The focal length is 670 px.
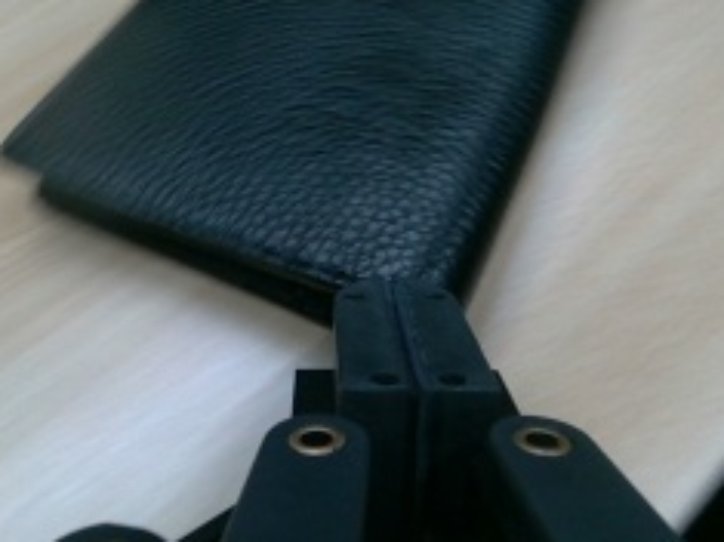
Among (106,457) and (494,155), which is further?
(494,155)

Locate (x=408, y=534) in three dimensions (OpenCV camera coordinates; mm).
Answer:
(5, 32, 79)

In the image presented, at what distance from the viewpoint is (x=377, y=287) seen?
0.100 meters

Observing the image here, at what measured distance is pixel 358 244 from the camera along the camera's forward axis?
12.7 centimetres

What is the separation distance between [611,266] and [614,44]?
0.064 metres

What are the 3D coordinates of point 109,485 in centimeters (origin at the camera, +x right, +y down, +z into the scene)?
(-4.4, 3.7, 11.2)

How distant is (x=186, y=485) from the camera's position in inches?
4.39

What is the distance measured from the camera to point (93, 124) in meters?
0.147

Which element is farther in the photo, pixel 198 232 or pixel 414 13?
pixel 414 13

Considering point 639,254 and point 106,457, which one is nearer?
point 106,457

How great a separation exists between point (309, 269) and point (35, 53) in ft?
0.343

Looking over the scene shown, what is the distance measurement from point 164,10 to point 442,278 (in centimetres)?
10.3

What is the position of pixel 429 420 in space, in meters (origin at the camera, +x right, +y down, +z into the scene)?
(0.008, 0.017, 0.077)

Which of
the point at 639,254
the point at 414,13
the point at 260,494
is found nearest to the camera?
the point at 260,494

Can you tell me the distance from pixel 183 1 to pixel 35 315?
0.293 ft

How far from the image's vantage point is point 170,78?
0.155m

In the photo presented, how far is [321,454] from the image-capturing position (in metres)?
0.069

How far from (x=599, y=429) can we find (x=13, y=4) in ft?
0.600

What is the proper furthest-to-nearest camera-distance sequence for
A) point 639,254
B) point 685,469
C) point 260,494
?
point 639,254 > point 685,469 > point 260,494

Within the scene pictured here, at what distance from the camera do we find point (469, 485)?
79mm

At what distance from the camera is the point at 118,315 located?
12.9cm

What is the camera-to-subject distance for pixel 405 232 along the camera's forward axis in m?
0.130

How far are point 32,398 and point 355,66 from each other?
0.098m
